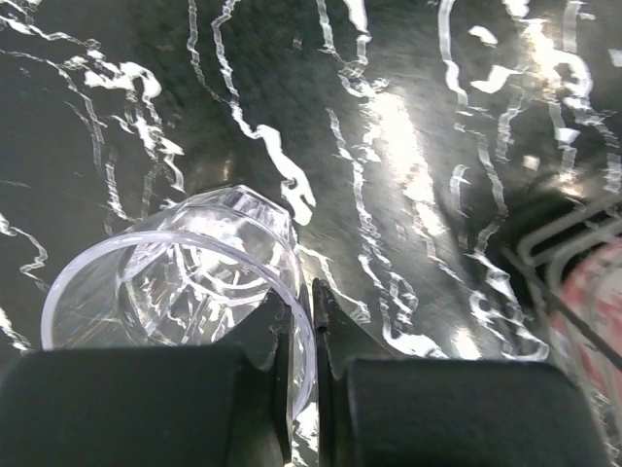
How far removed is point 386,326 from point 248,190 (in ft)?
0.373

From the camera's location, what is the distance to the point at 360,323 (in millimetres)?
96

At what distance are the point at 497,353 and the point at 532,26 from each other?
18.5 cm

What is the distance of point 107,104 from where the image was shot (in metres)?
0.173

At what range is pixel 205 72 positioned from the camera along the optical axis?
17.1 centimetres

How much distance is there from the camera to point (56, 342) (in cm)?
11.3

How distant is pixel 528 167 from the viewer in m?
0.197

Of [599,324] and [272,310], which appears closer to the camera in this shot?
[272,310]

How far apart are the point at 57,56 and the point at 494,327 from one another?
270 mm

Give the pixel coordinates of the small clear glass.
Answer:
(176, 293)

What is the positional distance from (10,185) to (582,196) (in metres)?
0.296

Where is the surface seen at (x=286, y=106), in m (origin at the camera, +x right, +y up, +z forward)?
(-0.012, 0.062, 0.179)

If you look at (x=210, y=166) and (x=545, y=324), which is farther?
(x=545, y=324)

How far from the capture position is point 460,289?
0.724 ft

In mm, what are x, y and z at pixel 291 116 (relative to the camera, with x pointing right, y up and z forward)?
(-10, 57, 180)

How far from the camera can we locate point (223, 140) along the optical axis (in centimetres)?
18.2

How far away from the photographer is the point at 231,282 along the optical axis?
0.200 m

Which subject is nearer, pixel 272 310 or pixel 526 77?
pixel 272 310
